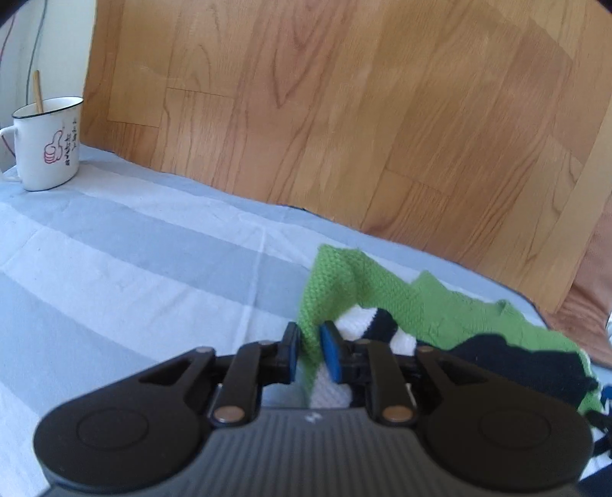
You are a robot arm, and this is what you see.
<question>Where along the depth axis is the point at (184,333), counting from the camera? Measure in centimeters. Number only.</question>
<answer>14.8</answer>
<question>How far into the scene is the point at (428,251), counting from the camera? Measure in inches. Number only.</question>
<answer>13.4</answer>
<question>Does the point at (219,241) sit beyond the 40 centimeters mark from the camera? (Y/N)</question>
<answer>N</answer>
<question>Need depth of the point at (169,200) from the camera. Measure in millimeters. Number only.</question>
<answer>247</answer>
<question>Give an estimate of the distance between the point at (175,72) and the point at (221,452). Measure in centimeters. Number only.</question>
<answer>34.0</answer>
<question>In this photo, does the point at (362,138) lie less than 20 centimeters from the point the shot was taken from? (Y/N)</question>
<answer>N</answer>
